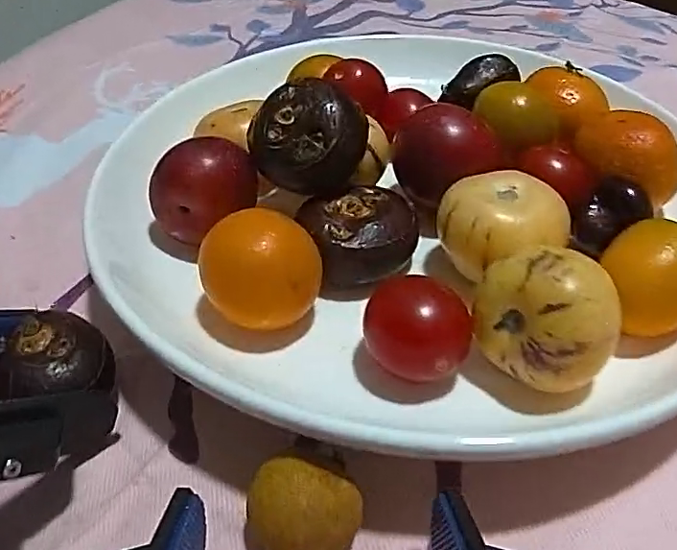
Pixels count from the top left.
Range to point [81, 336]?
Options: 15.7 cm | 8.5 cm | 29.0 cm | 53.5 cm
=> 15.7 cm
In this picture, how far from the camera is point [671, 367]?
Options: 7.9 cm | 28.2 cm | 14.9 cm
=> 14.9 cm
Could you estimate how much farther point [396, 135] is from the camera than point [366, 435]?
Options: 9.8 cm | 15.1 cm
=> 9.8 cm
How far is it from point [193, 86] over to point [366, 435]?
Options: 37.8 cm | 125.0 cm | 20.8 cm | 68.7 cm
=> 20.8 cm
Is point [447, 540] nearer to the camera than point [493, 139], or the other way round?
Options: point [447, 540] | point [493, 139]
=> point [447, 540]
